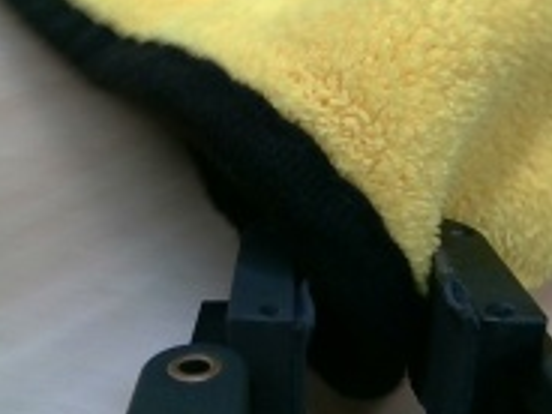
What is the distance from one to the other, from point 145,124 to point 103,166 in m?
0.013

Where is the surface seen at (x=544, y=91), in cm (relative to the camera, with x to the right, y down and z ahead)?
(4.5, -1.9, 11.1)

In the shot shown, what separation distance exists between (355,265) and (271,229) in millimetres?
17

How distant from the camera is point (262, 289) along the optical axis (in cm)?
8.2

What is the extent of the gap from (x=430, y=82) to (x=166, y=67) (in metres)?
0.043

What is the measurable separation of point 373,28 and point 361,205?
0.030 metres

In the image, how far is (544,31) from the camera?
0.105 m

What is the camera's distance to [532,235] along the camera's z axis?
0.359 feet

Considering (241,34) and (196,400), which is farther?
(241,34)

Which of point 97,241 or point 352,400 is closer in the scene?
point 352,400

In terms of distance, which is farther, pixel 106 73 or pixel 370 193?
pixel 106 73

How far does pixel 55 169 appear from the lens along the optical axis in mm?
137

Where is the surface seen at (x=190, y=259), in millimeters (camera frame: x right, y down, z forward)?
(-16, 10, 125)

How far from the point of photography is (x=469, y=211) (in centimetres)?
10.7

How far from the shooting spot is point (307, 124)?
0.321ft

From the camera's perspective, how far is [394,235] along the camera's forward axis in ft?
0.305

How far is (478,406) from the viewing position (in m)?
0.075

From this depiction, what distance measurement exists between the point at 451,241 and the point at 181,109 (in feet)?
0.152

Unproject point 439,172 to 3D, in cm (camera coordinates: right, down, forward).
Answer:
(2.5, -0.5, 9.8)

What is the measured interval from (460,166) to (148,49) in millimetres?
59

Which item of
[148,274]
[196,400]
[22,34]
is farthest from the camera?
[22,34]

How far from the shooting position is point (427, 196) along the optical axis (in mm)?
96

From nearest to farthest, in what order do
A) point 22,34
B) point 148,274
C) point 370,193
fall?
point 370,193 < point 148,274 < point 22,34
